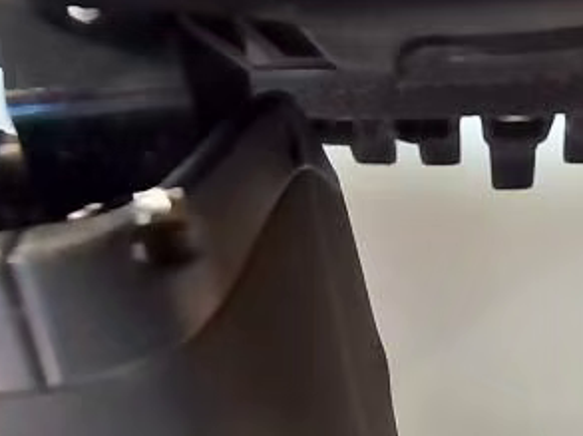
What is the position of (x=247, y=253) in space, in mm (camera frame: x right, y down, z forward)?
(-4, 3, 57)

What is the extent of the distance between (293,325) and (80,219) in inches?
0.89

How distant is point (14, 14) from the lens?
71 millimetres

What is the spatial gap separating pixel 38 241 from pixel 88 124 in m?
0.024

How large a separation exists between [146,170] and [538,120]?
2.51 inches

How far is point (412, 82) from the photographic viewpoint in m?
0.078

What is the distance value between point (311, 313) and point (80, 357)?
0.075 feet

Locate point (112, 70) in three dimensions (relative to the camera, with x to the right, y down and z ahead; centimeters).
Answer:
(-1.8, -1.5, 6.8)

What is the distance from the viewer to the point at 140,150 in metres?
0.067

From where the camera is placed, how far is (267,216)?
0.203ft

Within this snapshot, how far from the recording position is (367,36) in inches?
2.60

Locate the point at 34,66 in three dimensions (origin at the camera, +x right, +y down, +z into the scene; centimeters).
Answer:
(-2.6, -1.6, 6.9)

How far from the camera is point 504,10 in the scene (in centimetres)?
5.6

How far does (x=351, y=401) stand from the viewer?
72 mm

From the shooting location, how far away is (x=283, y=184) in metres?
0.066

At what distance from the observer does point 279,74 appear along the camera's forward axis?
83mm
